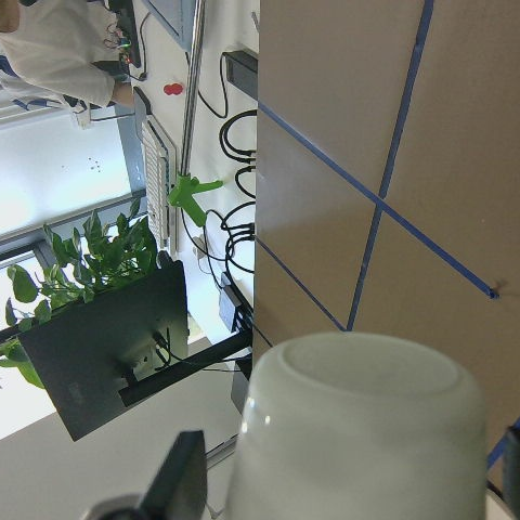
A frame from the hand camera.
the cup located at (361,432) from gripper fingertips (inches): 1.4
